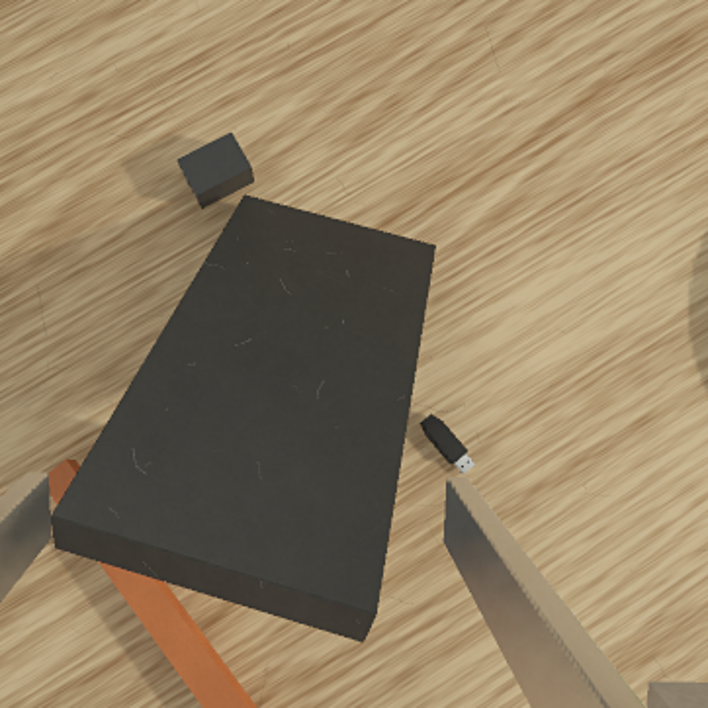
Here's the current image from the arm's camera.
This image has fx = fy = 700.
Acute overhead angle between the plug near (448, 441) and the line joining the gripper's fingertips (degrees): 50
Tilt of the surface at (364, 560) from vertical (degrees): 52
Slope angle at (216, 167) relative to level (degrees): 0
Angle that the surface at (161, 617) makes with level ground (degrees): 0
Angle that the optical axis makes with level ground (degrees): 79
